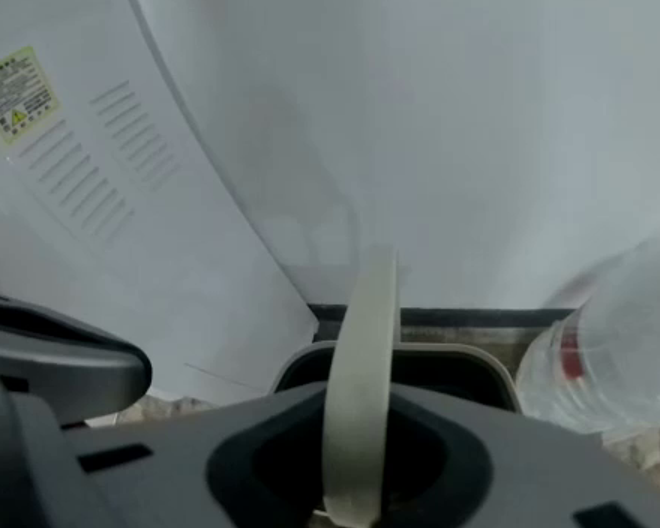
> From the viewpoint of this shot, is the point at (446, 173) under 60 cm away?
Yes
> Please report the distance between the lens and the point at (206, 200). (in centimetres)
29.0 cm or so.
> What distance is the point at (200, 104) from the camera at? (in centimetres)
About 23.1 cm.
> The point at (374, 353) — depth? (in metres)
0.084 m or so.
